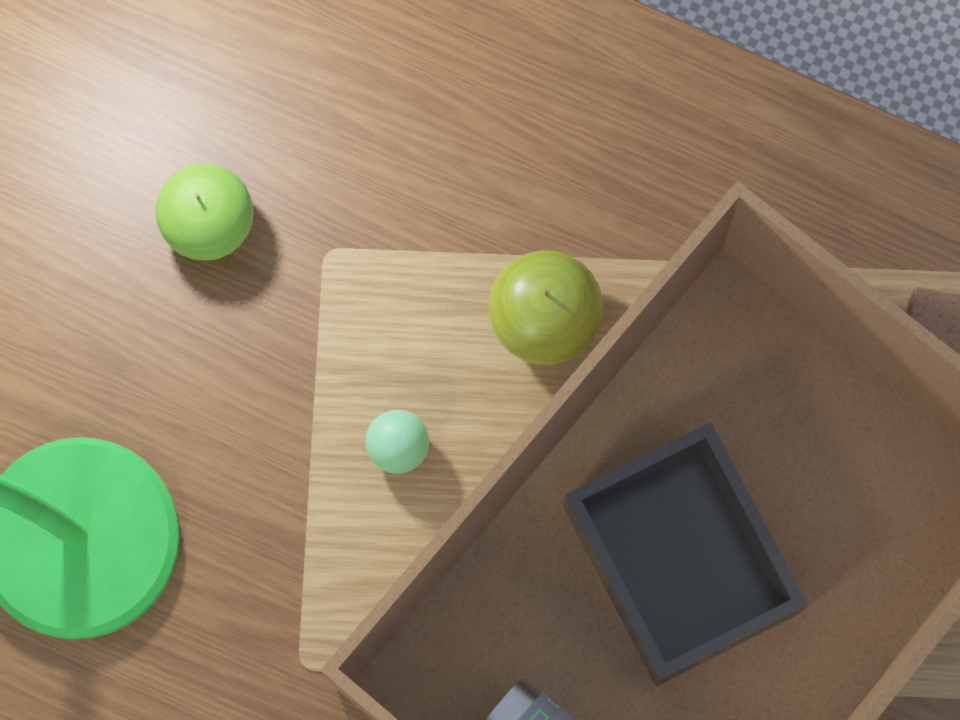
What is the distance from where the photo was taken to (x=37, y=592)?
1.484 metres

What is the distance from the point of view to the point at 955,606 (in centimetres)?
137.1

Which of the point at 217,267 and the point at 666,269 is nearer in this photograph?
the point at 666,269

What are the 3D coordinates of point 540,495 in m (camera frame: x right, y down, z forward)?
(0.038, 0.085, 1.507)

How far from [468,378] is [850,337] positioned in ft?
0.795

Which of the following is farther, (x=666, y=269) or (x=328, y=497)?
(x=328, y=497)

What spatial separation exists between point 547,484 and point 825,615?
0.627 ft

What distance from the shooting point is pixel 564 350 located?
148.2cm

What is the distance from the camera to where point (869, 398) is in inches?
59.75

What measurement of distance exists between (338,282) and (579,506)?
0.223m

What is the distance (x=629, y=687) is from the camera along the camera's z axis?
4.854 feet

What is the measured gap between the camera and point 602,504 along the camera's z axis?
1502 mm

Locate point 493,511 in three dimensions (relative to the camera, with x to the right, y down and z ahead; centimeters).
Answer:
(0.8, 9.3, 147.6)

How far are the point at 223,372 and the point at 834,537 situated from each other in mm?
401

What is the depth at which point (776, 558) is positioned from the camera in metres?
1.448

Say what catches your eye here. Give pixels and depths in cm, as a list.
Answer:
- tray [684,554]: 149.4 cm

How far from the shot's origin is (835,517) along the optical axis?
4.925ft
